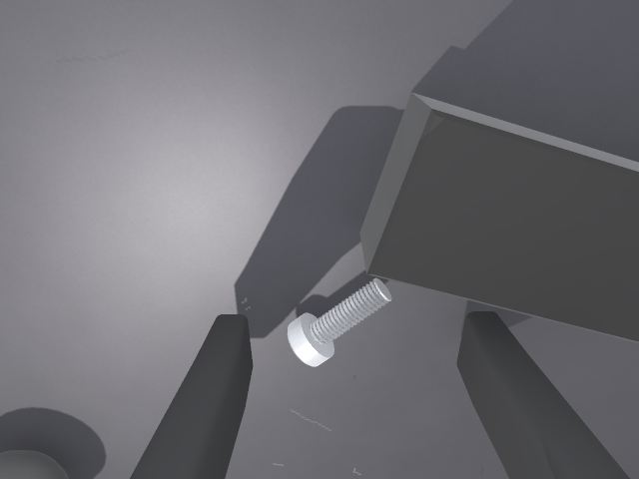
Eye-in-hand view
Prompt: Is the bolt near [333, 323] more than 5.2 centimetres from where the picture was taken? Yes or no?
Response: Yes.

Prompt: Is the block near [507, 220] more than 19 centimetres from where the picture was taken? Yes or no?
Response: No.

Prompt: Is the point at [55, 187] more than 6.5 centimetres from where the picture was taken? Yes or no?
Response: Yes.

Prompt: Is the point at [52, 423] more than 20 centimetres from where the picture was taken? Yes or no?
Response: No.

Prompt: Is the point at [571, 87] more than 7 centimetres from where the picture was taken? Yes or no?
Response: Yes.

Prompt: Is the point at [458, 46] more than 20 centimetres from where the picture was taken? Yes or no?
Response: No.

